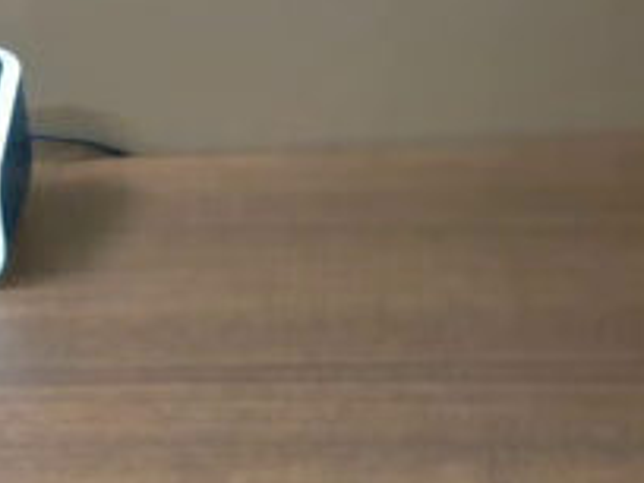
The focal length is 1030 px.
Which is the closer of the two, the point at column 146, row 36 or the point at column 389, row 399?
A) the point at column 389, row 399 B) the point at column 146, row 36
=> A)
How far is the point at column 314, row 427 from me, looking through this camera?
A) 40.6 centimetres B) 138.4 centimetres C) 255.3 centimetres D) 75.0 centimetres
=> A)
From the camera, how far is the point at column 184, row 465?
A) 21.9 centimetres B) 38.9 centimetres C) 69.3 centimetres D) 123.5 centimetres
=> B)
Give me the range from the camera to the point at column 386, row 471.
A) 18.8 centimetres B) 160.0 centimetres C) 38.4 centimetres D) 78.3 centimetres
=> C)
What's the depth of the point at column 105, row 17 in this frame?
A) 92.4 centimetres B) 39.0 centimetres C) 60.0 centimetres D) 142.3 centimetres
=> C)
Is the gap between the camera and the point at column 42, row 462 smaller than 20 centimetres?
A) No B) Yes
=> A)
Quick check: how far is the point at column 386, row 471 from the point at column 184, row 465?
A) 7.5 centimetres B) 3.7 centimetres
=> A)
